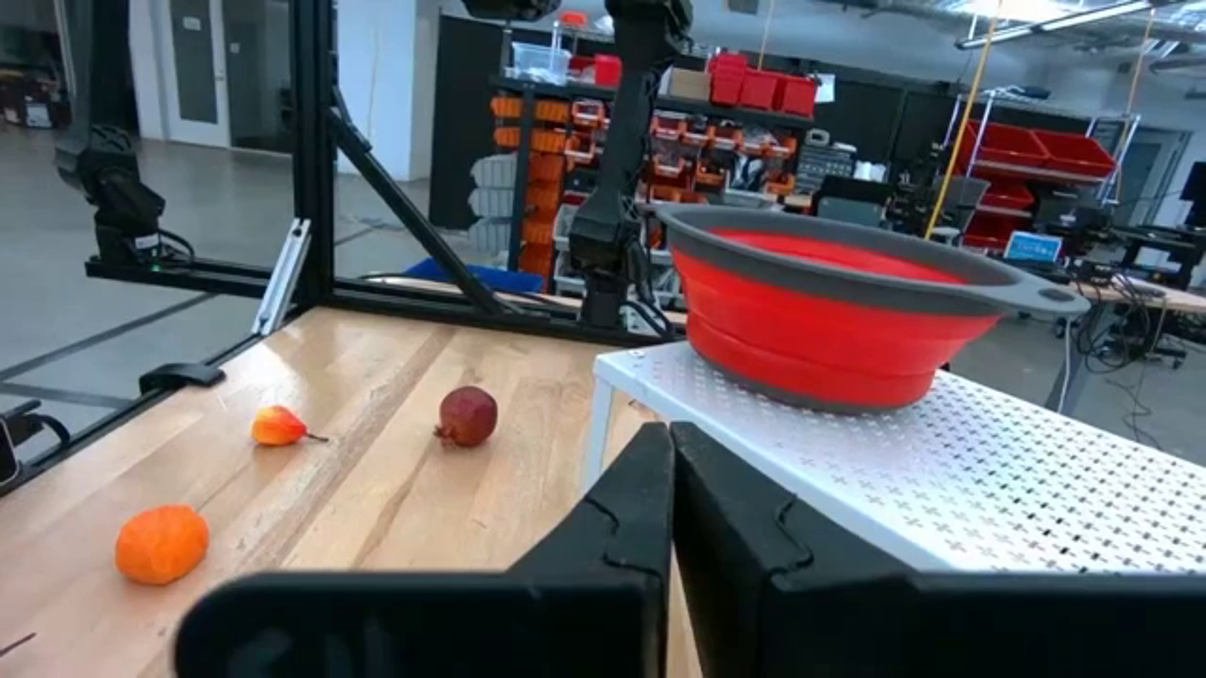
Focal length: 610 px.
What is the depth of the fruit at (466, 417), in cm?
49.4
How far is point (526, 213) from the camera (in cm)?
273.0
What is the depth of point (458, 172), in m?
4.257
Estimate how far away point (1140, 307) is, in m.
2.278
